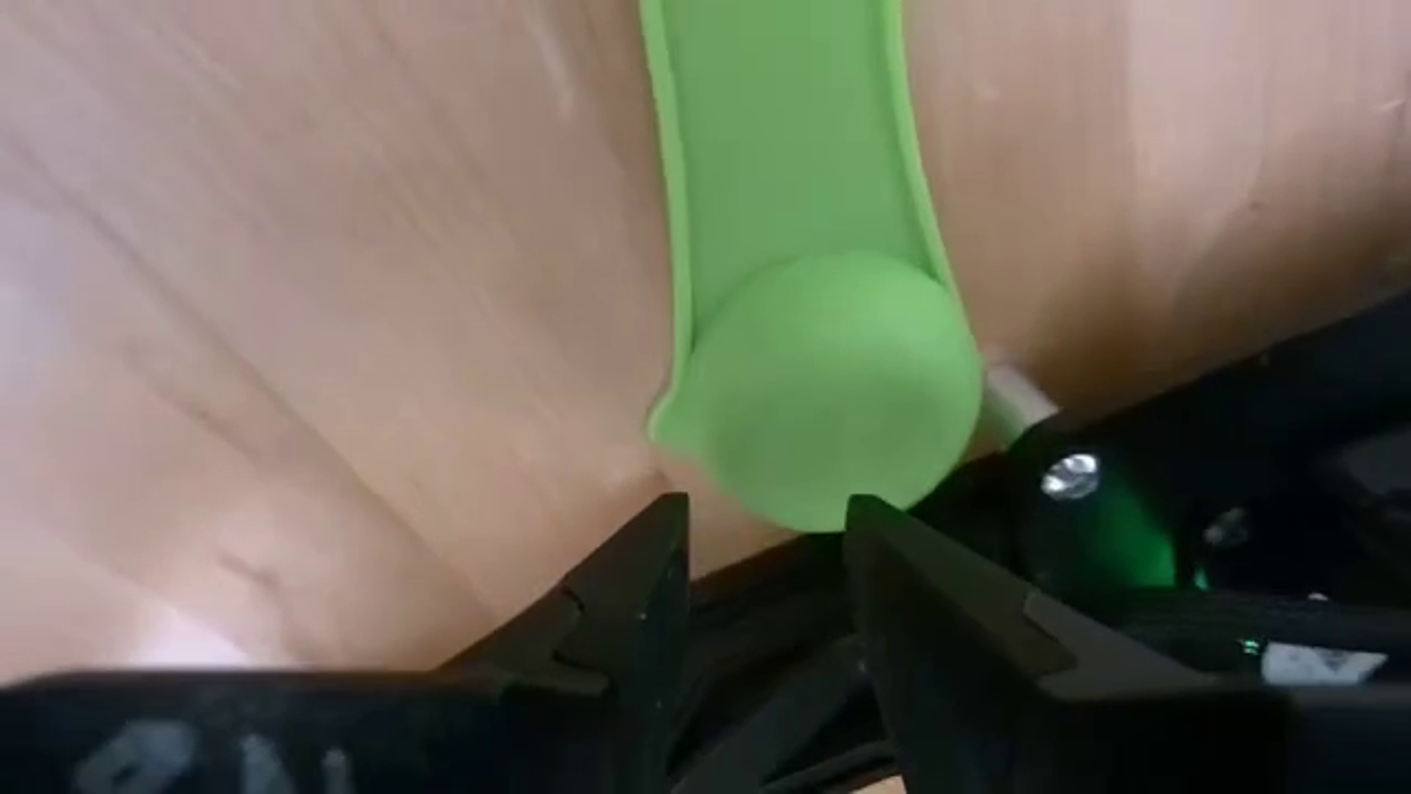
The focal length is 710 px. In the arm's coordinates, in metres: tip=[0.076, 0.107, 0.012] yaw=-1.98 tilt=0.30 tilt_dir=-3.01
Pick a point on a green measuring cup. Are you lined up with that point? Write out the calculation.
Green measuring cup: at (821, 384)
Going straight down, the gripper lands at: (748, 438)
Offset right in the picture ≈ 0.012 m
Offset up in the picture ≈ 0.010 m
Picture right, in the arm's axes = (cos(yaw), sin(yaw)) = (cos(-1.98), sin(-1.98)) = (-0.398, -0.917)
Picture up, in the arm's axes = (-sin(yaw), cos(yaw)) = (0.917, -0.398)
Move = offset right · picture right + offset up · picture up = 0.012 · (-0.398, -0.917) + 0.010 · (0.917, -0.398) = (0.004, -0.015) m
Goal = tip + move = (0.076, 0.107) + (0.004, -0.015) = (0.080, 0.092) m
Distance to move = √(0.004² + (-0.015)²) = 0.016 m
Lined up (within 0.02 m)? 0.016 < 0.02, so yes
